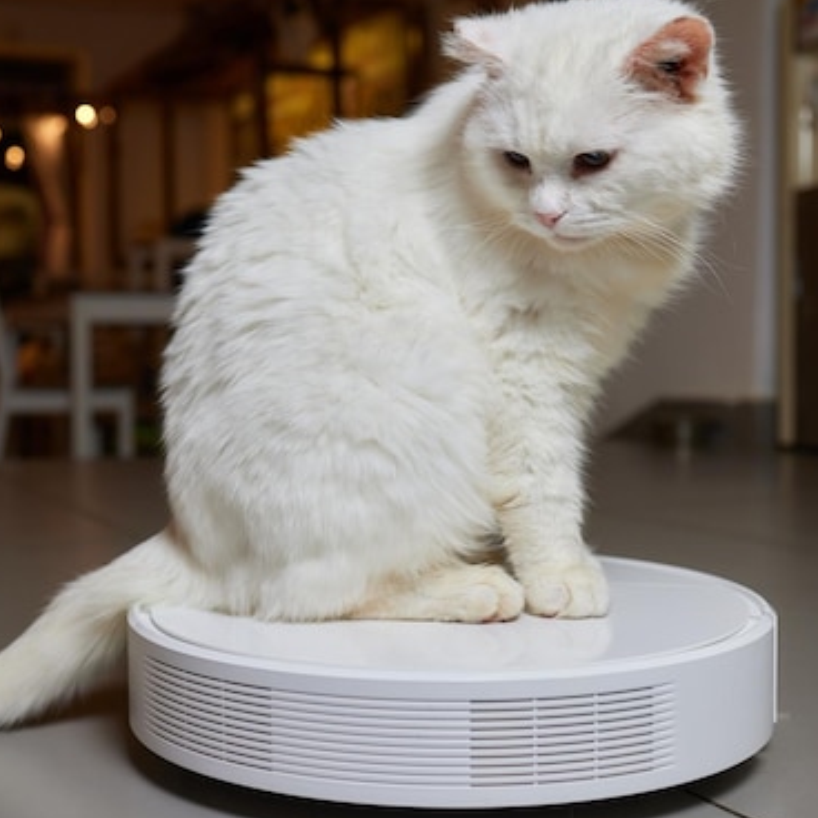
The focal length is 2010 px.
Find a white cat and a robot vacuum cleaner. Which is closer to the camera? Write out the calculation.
White cat: at (403, 352), depth ≈ 106.5 cm
Robot vacuum cleaner: at (467, 696), depth ≈ 94.5 cm
Depths: 94.5 < 106.5
Closer to the camera: robot vacuum cleaner
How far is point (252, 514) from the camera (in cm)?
106.0
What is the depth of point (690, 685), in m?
0.981
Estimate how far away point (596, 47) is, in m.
1.057
